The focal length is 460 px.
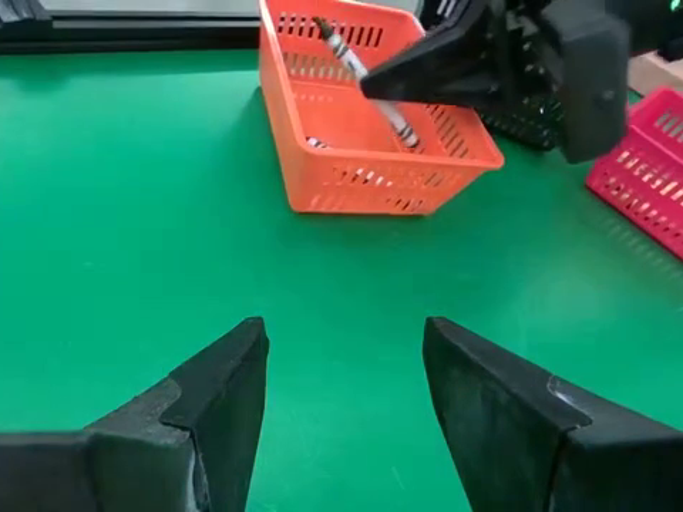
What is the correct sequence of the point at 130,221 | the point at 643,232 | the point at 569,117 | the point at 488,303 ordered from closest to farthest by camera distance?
the point at 569,117, the point at 130,221, the point at 488,303, the point at 643,232

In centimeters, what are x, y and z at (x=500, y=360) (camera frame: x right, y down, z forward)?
(2.7, 1.8, 8.3)

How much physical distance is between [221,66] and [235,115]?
5.4 centimetres

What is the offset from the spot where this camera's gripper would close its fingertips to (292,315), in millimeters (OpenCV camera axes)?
(-24, 8, 109)

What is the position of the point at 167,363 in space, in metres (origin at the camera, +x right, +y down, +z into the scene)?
(-0.072, 0.044, 0.184)

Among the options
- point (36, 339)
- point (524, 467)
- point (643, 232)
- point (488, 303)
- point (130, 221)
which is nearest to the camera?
point (524, 467)

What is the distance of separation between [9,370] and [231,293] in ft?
0.305

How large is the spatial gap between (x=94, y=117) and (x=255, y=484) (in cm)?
21.2

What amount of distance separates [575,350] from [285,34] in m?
0.268

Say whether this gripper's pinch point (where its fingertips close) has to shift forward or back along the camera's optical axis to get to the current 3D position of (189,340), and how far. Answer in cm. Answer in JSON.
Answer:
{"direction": "forward", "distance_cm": 8.3}

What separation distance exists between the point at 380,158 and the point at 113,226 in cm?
13.3

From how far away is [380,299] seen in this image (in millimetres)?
242

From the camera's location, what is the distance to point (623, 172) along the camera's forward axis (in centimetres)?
34.3

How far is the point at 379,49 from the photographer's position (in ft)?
1.082

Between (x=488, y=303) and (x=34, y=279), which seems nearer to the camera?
(x=34, y=279)

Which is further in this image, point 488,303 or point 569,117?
point 488,303

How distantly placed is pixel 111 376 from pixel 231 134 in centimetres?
16.3

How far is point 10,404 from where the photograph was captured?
0.155 m

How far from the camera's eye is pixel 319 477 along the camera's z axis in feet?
0.589

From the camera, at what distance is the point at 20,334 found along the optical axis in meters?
0.170

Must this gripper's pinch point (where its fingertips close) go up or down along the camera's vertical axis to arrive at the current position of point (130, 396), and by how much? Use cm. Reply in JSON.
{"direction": "down", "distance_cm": 3.5}

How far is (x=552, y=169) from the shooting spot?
0.372m

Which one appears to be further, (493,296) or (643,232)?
(643,232)

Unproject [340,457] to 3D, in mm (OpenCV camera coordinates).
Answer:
(-1, 82, 188)

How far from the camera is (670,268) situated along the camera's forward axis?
34.2 cm

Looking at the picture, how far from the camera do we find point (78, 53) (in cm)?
27.9

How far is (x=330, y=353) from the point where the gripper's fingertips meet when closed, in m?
0.107
